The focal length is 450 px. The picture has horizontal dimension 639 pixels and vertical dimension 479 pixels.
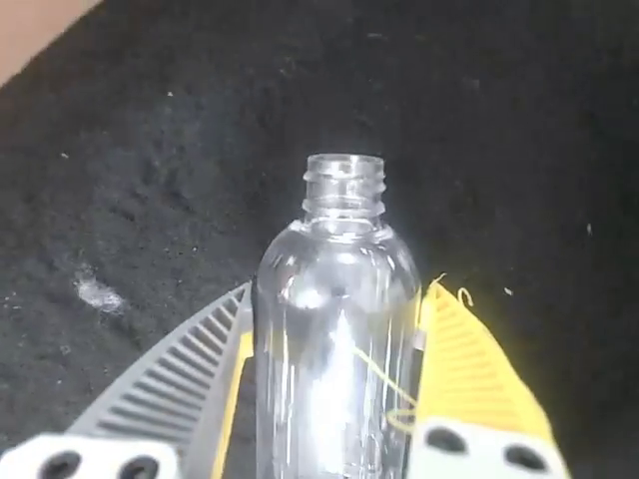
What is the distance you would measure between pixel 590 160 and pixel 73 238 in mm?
150

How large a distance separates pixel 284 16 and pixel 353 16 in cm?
1.8

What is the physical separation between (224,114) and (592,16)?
0.319 feet

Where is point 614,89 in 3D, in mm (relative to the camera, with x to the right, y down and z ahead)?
(80, -37, 118)

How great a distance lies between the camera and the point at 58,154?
0.428 feet

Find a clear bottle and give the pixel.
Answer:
[337,298]

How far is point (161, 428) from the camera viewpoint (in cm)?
8.1

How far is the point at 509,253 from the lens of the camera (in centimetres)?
13.4

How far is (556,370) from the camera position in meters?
0.144

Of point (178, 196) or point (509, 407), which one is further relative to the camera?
point (178, 196)

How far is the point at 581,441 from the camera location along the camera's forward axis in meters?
0.152

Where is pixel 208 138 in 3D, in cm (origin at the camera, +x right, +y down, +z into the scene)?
(-2.8, -2.6, 12.7)

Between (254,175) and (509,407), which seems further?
(254,175)

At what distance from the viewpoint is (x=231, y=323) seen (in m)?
0.110

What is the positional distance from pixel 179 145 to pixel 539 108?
9.8 cm

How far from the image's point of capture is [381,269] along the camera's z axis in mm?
109

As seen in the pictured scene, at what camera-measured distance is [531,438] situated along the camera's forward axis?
7.8 cm

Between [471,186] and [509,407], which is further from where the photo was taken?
[471,186]
